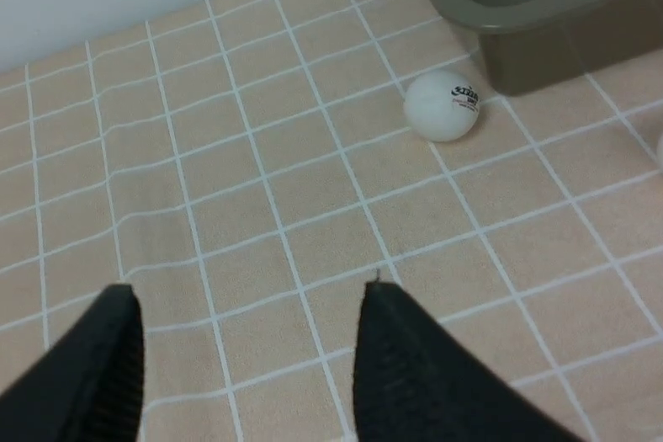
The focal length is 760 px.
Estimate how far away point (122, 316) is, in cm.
10.2
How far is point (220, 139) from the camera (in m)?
0.468
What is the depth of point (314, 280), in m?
0.390
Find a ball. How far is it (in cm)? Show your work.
Position in the image: (440, 95)
Edge pixels: (404, 104), (478, 107)
Size in the image = √((478 - 404)² + (107 - 104)²) = 74 px
Real size ≈ 3.8 cm
Distance from the camera = focal length × real size / size in the image = 760 × 3.8 / 74 = 39.0 cm
